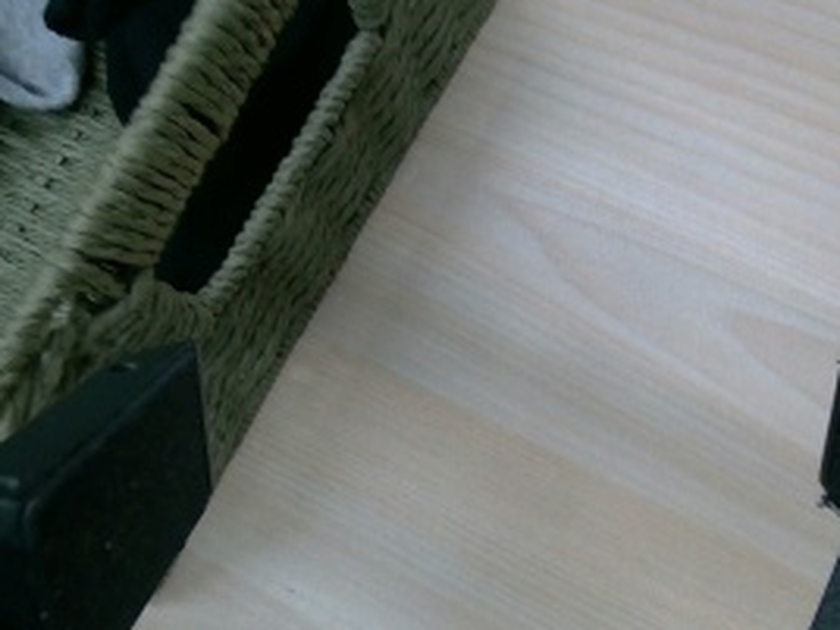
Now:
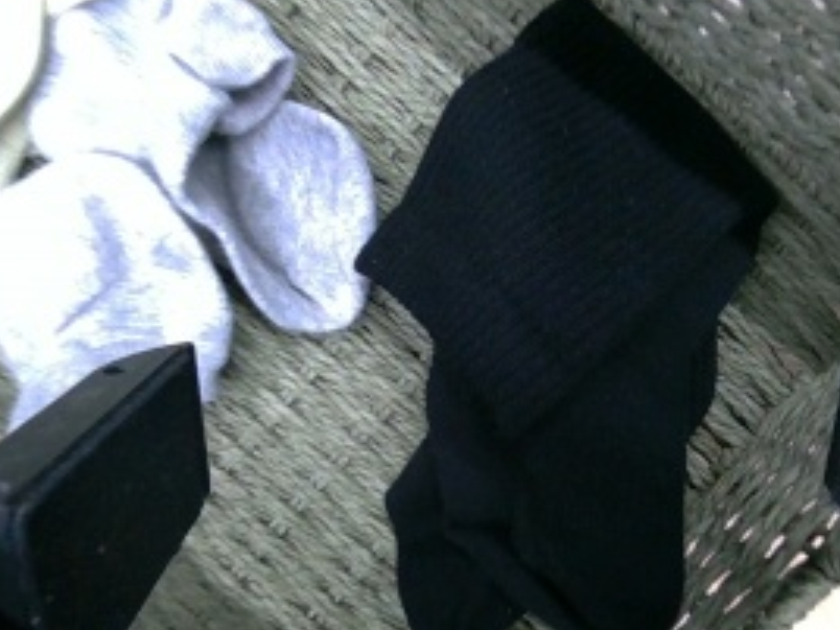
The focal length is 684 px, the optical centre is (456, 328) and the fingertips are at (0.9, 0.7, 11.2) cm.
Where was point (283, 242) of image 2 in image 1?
[12, 55]
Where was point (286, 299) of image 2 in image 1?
[21, 93]
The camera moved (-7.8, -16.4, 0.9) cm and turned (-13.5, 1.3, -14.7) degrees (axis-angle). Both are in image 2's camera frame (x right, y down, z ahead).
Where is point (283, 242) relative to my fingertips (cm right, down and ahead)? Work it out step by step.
Same point in image 1: (12, 55)
Lens distortion: small
With the camera's turn undone = (12, 55) rotated by (13.5, -1.3, 14.7) degrees = (37, -294)
Disparity in y = -294 - 242 = -536 px
Pixels from centre = -294 - 328 = -622 px
Depth = (focal length × move down - pixels from centre × move ahead) / disparity = (684 × (-16.4) - (-622) × 0.9) / (-536) = (-11217.6 - (-559.8)) / (-536) = -10657.8 / (-536) = 19.9 cm
Right of the camera = (x - centre x) × depth / focal length = (283 - 456) × 19.9 / 684 = -5.0 cm
Down from the camera = (y - centre y) × depth / focal length = (242 - 328) × 19.9 / 684 = -2.5 cm
From the fingertips = (right, down, depth) - fingertips = (-5.0, -2.5, 19.9) - (0.9, 0.7, 11.2) = (-5.9, -3.2, 8.7) cm
Between the fingers? no
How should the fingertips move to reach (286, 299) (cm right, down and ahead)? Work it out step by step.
Same point in image 1: (21, 93)
Lens distortion: small
With the camera's turn undone = (21, 93) rotated by (13.5, -1.3, 14.7) degrees = (43, -240)
Disparity in y = -240 - 299 = -539 px
Pixels from centre = -240 - 328 = -568 px
Depth = (focal length × move down - pixels from centre × move ahead) / disparity = (684 × (-16.4) - (-568) × 0.9) / (-539) = (-11217.6 - (-511.2)) / (-539) = -10706.4 / (-539) = 19.9 cm
Right of the camera = (x - centre x) × depth / focal length = (286 - 456) × 19.9 / 684 = -4.9 cm
Down from the camera = (y - centre y) × depth / focal length = (299 - 328) × 19.9 / 684 = -0.8 cm
From the fingertips = (right, down, depth) - fingertips = (-4.9, -0.8, 19.9) - (0.9, 0.7, 11.2) = (-5.8, -1.5, 8.7) cm
Between the fingers? no
